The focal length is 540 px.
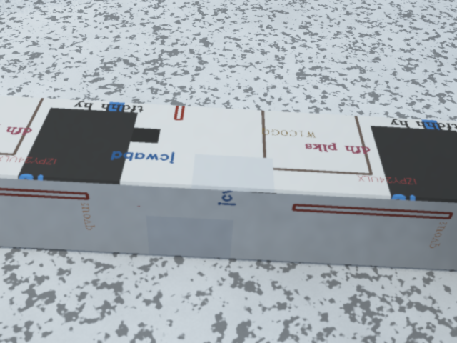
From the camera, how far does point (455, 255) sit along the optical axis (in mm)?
187

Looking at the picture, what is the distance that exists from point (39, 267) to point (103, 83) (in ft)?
0.387

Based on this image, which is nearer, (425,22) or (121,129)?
(121,129)

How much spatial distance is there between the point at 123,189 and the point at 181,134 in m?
0.031

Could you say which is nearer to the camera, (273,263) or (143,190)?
(143,190)

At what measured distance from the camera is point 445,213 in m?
0.174

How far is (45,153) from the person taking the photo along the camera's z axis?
0.177m

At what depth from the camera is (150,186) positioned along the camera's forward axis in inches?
6.66

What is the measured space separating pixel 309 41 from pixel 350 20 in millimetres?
43

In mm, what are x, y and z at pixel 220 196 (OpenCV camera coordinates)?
(-3, 8, 171)

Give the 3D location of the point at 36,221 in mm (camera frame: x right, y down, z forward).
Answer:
(-65, 17, 181)

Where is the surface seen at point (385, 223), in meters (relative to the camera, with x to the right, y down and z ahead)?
(0.052, 0.017, 0.178)

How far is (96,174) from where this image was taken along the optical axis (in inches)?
6.72

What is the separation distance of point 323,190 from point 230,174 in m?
0.030

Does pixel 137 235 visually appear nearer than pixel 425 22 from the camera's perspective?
Yes

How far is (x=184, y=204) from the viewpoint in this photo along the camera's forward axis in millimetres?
174

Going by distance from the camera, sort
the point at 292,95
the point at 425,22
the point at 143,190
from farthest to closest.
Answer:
the point at 425,22, the point at 292,95, the point at 143,190

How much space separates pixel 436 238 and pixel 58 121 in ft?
0.450

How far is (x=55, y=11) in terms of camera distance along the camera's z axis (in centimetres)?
33.2

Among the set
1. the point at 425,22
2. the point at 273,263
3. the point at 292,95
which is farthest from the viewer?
the point at 425,22

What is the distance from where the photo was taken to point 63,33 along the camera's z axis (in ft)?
1.020

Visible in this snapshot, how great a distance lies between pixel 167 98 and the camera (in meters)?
0.267

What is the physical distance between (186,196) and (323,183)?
0.145 ft
